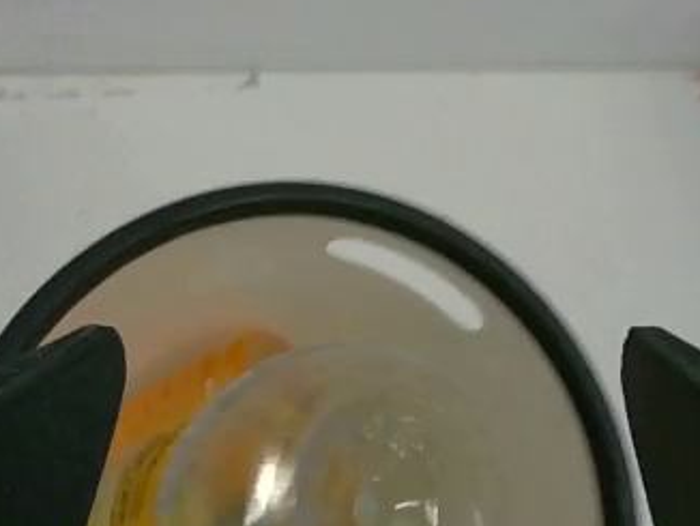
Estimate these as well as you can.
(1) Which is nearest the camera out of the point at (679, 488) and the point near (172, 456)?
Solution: the point at (679, 488)
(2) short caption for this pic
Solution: Gripper over a dark-rimmed round container
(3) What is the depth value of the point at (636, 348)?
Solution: 14.0 cm
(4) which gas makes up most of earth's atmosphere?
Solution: nitrogen
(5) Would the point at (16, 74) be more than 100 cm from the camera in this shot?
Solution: no
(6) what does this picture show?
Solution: A wrist camera view of two dark gripper fingers over a round, dark-rimmed container holding a clear rounded object and some orange and yellow items, on a white surface.
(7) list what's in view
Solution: dark-rimmed round container, clear plastic-looking item, orange item, yellow item, two dark gripper fingers, white surface
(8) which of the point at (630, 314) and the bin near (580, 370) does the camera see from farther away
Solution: the point at (630, 314)
